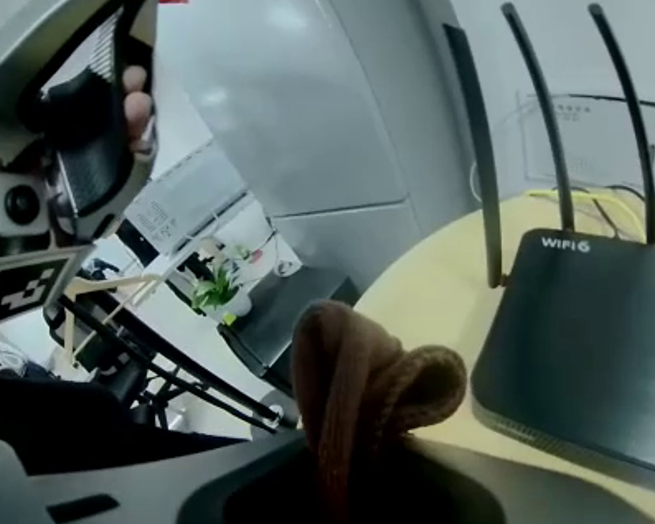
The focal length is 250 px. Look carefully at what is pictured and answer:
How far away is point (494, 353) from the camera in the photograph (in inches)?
4.93

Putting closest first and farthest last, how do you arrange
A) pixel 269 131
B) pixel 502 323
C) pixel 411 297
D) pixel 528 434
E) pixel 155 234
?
pixel 528 434, pixel 502 323, pixel 411 297, pixel 269 131, pixel 155 234

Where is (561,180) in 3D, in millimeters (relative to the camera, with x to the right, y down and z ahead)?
(190, -77, 156)

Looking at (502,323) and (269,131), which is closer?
(502,323)

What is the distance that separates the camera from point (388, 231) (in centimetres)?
57.0

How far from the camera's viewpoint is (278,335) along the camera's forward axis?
0.679m

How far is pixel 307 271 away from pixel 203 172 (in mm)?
544

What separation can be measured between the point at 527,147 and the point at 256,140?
26.13 inches

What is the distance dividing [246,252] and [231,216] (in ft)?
6.433

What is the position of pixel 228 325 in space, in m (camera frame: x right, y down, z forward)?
(-0.360, 0.220, 0.846)

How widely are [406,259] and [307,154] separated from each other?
0.378 m

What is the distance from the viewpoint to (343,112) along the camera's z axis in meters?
0.436

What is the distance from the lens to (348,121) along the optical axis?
44.3cm

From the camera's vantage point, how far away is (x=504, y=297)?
0.151 m

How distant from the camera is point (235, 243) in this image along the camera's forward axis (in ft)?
9.628

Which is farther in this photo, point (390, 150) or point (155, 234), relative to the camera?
point (155, 234)

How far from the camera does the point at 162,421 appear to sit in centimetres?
115.6

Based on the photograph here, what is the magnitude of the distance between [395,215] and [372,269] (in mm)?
210

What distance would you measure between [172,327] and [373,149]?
2.637m

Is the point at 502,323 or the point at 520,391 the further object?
the point at 502,323

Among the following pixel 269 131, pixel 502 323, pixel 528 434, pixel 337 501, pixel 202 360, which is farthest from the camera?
pixel 202 360

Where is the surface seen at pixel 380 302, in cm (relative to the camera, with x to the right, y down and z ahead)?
(5.9, 4.4, 26.9)

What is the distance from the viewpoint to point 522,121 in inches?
17.73
